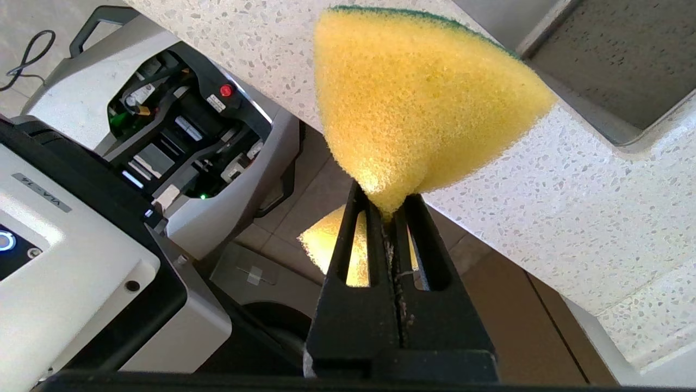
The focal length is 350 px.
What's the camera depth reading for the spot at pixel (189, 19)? 19.6 cm
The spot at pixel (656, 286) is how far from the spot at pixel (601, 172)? 12.2 cm
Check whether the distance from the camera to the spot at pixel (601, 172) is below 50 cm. Yes
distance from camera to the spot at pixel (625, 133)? 25.3 cm
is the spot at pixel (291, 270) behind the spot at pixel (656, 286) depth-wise Yes
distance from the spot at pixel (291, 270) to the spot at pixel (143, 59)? 101.3 cm
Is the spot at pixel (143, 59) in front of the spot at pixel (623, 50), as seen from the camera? No
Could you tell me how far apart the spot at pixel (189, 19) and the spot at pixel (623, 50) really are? 34.2 cm
